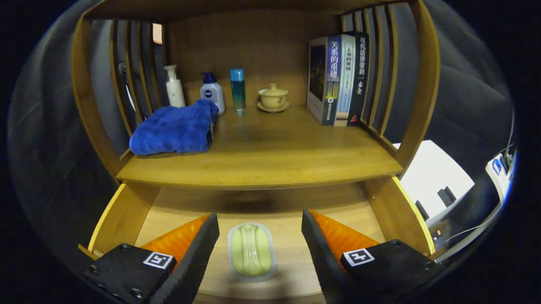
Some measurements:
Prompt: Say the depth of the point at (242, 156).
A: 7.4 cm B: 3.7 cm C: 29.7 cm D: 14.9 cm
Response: C: 29.7 cm

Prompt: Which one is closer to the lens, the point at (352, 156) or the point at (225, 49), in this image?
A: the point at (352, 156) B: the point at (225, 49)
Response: A: the point at (352, 156)

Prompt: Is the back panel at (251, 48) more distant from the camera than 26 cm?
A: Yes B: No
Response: A: Yes

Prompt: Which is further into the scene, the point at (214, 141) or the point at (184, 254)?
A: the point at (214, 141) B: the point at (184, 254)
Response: A: the point at (214, 141)

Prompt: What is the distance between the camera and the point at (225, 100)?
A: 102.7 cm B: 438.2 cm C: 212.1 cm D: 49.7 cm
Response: D: 49.7 cm

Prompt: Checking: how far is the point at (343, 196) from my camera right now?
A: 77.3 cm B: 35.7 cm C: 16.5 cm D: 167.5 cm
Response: B: 35.7 cm

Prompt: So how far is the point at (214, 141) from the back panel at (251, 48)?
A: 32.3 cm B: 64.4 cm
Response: A: 32.3 cm

